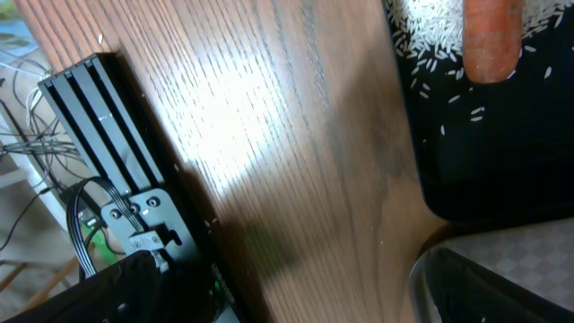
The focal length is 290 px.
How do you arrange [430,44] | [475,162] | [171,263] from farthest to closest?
1. [171,263]
2. [475,162]
3. [430,44]

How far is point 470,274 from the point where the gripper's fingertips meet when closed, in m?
0.052

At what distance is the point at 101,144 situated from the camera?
8.96 inches

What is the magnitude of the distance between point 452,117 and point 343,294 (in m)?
0.180

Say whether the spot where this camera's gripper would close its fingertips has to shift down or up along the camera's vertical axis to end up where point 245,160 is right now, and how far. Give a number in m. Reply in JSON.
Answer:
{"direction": "up", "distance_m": 0.035}

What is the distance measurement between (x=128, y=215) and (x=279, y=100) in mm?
147

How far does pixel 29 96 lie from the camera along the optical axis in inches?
45.11

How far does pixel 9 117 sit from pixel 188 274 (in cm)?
144.5

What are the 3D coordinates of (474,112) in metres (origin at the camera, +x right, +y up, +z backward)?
(0.127, 0.034, -0.197)

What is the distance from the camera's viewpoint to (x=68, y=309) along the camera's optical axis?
6.2cm

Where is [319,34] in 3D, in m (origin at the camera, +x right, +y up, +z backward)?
(0.021, 0.086, -0.197)

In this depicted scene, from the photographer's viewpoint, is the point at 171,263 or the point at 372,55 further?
the point at 171,263

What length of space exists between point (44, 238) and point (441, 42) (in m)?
1.787

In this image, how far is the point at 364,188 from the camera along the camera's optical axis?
9.05 inches

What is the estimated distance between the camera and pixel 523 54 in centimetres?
18.1

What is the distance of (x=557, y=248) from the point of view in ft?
0.727

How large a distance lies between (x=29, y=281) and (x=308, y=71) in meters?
1.977

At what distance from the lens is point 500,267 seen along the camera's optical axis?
0.234 meters

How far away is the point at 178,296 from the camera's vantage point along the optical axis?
0.247m

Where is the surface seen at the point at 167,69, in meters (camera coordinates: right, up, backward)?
(-0.092, 0.070, -0.221)

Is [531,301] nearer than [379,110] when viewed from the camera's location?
Yes

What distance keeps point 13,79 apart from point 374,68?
1497 millimetres

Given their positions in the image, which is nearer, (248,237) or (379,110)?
(379,110)

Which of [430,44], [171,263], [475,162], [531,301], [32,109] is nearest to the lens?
[531,301]

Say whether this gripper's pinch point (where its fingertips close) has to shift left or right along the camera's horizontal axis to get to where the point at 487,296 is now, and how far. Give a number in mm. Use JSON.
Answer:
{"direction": "right", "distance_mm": 47}

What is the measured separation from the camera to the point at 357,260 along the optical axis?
0.254 meters

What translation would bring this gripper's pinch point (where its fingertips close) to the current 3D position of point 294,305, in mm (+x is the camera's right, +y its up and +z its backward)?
(7, -106, -188)
